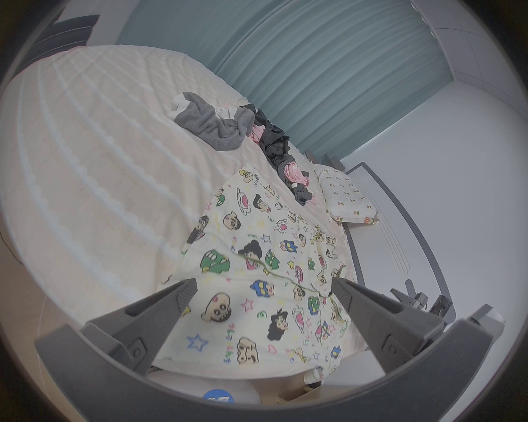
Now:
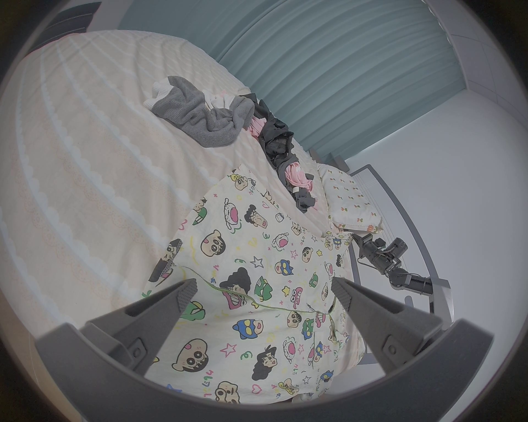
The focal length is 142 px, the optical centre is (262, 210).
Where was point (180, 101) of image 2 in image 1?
[197, 113]
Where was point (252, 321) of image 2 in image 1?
[265, 283]
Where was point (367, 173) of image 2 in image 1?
[362, 170]
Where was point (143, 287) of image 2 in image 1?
[182, 247]
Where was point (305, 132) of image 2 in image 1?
[301, 136]
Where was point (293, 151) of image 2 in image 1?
[289, 152]
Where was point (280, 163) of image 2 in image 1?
[279, 163]
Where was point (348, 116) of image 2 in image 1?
[341, 117]
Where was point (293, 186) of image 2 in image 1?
[291, 182]
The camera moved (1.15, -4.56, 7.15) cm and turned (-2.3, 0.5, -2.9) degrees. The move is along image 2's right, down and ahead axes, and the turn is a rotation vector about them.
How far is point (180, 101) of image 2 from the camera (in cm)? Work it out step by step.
Match in image 1: (197, 113)
Lens distortion: too large to triangulate
Depth by eye ≈ 22.8 cm
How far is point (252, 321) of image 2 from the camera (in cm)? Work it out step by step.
Match in image 1: (265, 283)
Lens distortion: too large to triangulate
Depth by eye ≈ 19.2 cm
